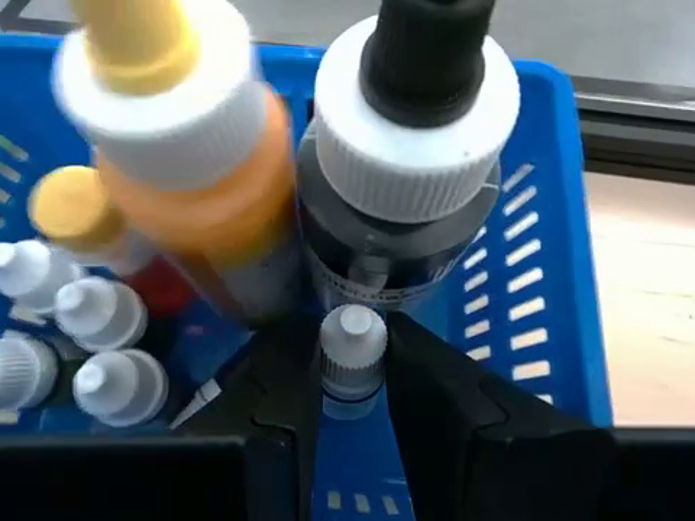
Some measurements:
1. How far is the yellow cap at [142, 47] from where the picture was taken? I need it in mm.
58
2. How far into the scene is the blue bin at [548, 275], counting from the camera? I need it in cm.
11.3
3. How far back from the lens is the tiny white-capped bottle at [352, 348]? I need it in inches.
3.6
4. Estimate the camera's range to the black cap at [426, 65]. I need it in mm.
57
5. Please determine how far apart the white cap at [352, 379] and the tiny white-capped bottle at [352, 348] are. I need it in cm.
0.8
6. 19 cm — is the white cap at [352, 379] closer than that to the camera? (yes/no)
yes
